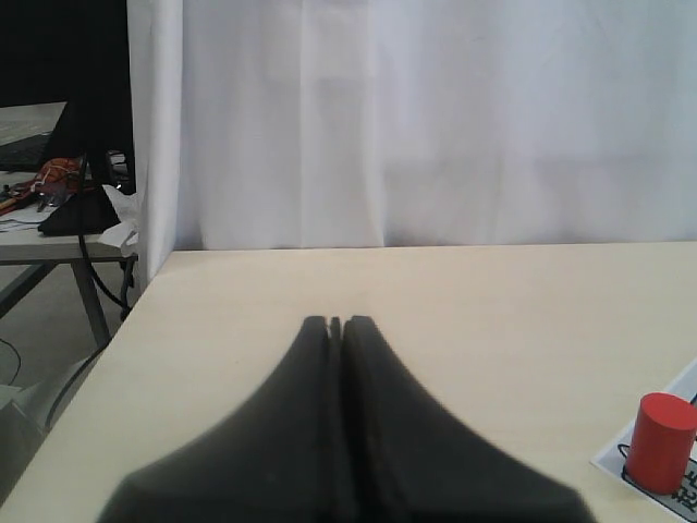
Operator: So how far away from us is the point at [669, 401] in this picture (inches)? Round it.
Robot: 13
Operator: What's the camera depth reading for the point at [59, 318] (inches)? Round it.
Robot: 76
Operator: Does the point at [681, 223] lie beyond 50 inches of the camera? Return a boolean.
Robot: False
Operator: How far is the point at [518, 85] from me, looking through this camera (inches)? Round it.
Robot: 25
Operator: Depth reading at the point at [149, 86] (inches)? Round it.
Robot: 24
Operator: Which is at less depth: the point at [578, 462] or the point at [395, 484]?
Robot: point at [395, 484]
